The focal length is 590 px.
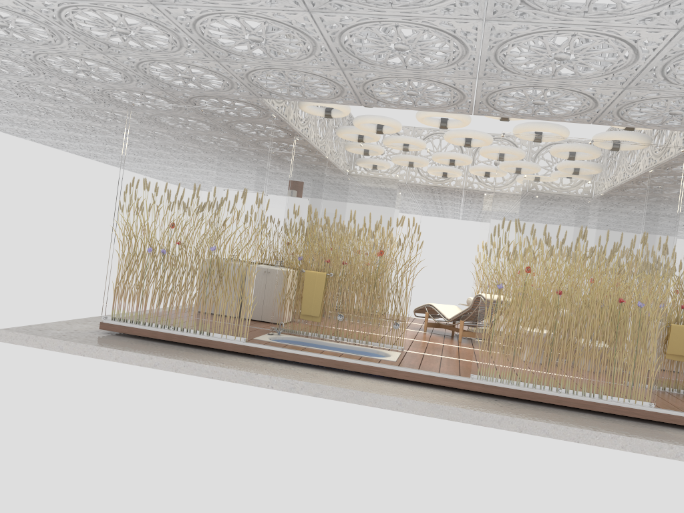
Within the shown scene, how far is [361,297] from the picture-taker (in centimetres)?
769

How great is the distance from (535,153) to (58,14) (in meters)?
4.61

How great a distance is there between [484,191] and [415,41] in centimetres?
825

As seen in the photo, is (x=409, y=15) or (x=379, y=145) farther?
(x=379, y=145)

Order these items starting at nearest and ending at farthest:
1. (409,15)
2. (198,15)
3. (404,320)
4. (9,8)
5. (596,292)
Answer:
(409,15), (198,15), (9,8), (596,292), (404,320)

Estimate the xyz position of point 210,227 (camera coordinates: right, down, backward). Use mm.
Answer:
(-1500, -332, -6769)

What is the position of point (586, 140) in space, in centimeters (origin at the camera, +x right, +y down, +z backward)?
(249, -118, -603)

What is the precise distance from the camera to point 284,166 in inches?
363

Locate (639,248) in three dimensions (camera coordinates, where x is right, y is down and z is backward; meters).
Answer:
(2.97, -0.08, -5.92)

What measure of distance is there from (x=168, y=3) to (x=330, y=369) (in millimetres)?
4027

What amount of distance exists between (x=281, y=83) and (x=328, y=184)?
193 centimetres

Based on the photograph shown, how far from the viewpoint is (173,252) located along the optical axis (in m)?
6.85

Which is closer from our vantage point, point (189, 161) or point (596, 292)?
point (596, 292)

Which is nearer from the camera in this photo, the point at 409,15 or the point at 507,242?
the point at 409,15

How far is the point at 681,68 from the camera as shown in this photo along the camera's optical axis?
729 centimetres

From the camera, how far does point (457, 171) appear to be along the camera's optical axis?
1168cm

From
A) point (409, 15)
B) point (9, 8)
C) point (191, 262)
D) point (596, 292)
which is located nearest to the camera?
point (409, 15)

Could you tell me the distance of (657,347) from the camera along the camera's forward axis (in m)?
5.87

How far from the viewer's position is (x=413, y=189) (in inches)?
299

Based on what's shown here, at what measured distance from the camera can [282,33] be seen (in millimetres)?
4669

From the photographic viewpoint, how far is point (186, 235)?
682 centimetres

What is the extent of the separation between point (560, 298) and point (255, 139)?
3.71m

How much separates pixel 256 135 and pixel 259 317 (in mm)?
3009
